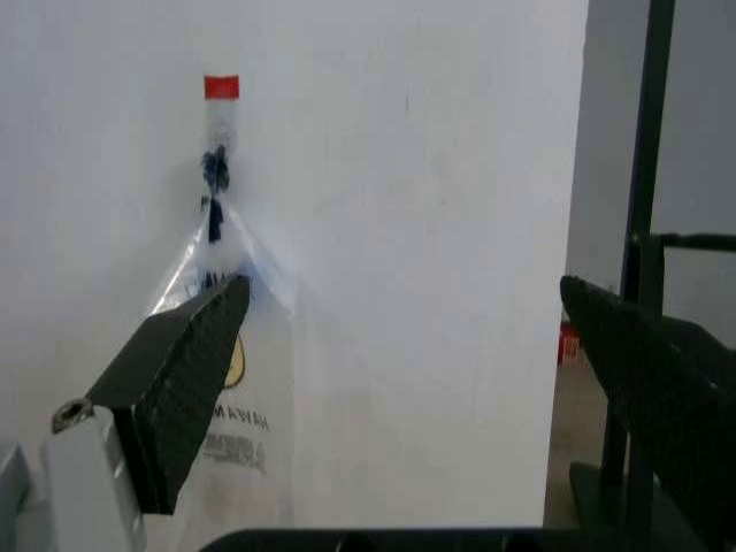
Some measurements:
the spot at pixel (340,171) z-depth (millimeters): 546
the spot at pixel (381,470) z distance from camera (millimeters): 580
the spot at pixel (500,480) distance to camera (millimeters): 581
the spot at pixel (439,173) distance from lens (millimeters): 546
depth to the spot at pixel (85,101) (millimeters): 542
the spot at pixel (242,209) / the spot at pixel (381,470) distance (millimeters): 365
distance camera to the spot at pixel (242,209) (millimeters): 552
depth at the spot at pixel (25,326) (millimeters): 568
